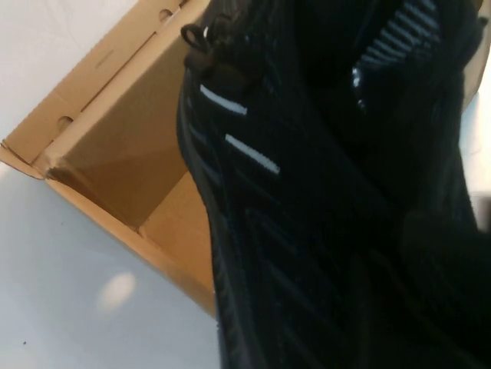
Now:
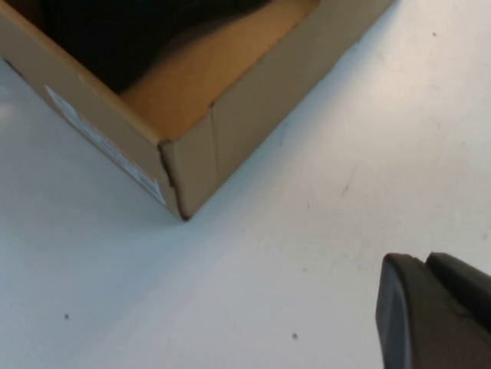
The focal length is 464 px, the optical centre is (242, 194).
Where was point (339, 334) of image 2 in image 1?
out of view
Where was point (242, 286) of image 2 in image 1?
out of view
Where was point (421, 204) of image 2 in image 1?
out of view
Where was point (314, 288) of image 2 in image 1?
out of view
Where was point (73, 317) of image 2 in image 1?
out of view
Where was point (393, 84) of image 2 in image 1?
[473, 150]
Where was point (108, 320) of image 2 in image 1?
out of view
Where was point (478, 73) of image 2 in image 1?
out of view
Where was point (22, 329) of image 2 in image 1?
out of view
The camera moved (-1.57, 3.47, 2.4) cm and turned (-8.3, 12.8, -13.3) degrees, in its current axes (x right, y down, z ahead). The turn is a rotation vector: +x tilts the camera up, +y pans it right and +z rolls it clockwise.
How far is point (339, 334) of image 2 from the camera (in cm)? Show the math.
In image 1: out of view, so can't triangulate
Depth by eye ≈ 34.6 cm
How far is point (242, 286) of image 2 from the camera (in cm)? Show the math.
In image 1: out of view, so can't triangulate
Depth by eye ≈ 36.1 cm
